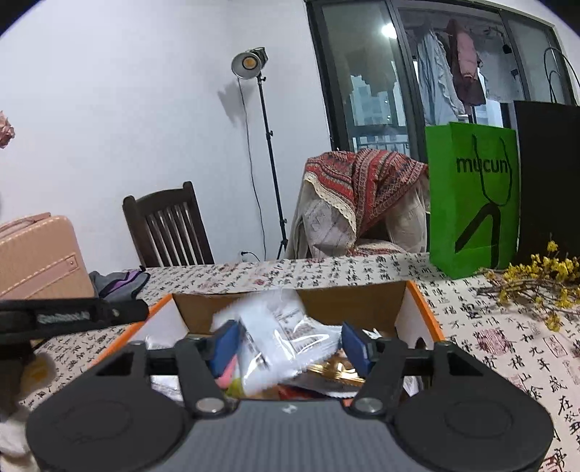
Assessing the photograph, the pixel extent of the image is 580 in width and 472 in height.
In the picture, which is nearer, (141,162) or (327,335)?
(327,335)

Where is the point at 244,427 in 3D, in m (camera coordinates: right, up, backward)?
(-0.010, -0.034, -0.048)

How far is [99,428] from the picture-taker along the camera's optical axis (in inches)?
1.51

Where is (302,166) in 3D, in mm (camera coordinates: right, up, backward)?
(77, 629, -1692)

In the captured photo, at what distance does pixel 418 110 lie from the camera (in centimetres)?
150.0

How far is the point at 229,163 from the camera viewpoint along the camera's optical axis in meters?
1.572

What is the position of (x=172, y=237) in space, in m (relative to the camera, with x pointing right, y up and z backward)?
(-0.481, 0.099, -1.017)

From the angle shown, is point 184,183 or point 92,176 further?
point 184,183

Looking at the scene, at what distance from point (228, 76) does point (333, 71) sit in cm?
73.9

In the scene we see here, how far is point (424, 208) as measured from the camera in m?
1.058

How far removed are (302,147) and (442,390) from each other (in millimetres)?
1786

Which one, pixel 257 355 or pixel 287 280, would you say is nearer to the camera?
pixel 257 355

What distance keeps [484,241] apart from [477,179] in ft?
0.379

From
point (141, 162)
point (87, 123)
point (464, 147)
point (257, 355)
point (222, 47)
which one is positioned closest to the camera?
point (257, 355)

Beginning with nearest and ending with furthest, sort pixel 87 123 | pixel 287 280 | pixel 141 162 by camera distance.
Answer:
pixel 287 280
pixel 87 123
pixel 141 162

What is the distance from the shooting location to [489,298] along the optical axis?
0.336 m

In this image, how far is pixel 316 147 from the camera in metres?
1.689

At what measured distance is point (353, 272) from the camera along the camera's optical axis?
518 mm

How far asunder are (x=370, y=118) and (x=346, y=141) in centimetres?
29.2

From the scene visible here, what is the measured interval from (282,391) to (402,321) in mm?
190

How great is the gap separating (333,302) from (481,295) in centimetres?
25.4

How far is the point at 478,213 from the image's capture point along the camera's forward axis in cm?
37.4

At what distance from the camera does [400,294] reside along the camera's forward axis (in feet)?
1.010
